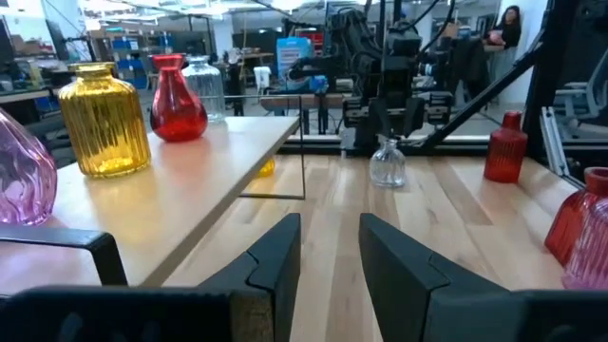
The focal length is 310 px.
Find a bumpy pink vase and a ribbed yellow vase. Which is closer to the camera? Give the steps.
Bumpy pink vase: at (28, 170), depth ≈ 18.6 cm
Ribbed yellow vase: at (98, 99), depth ≈ 24.7 cm
Depths: 18.6 < 24.7
Closer to the camera: bumpy pink vase
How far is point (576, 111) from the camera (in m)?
3.095
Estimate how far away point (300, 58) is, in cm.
192.3
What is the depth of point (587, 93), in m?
3.011
